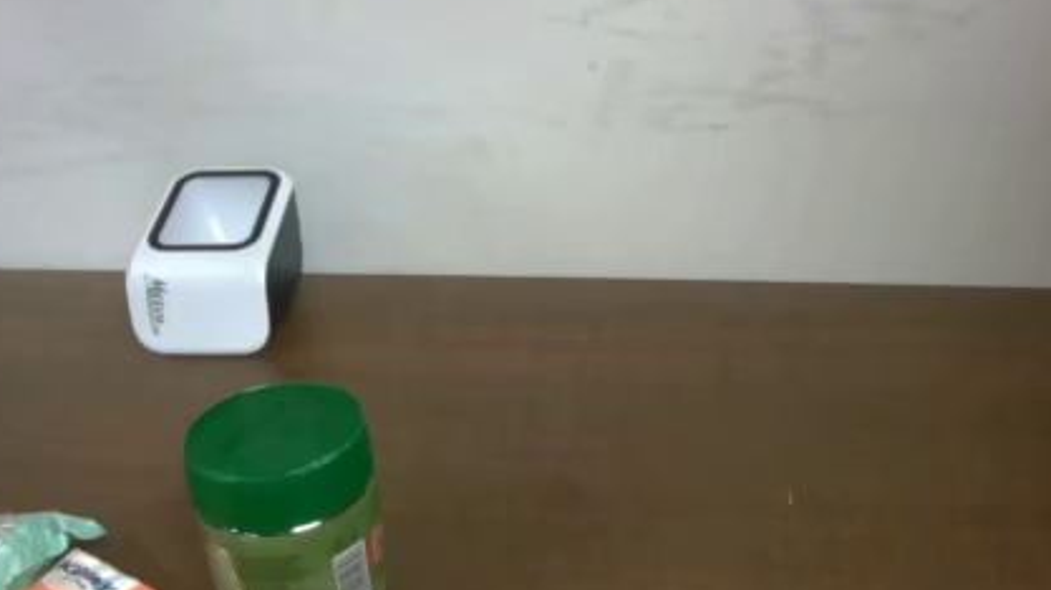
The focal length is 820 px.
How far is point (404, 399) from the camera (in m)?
0.477
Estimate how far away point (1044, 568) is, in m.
0.348
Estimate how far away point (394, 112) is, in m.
0.579
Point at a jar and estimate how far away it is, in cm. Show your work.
Position in the image: (278, 445)
Opposite edges: (203, 529), (380, 500)
Span in pixels = sqrt((380 - 203)**2 + (529 - 500)**2) = 179 px
Actual span ~ 6.3 cm
Depth = focal length * actual span / span in pixels = 820 * 6.3 / 179 = 28.9 cm
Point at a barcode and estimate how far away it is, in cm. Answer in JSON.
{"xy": [351, 566], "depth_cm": 30.4}
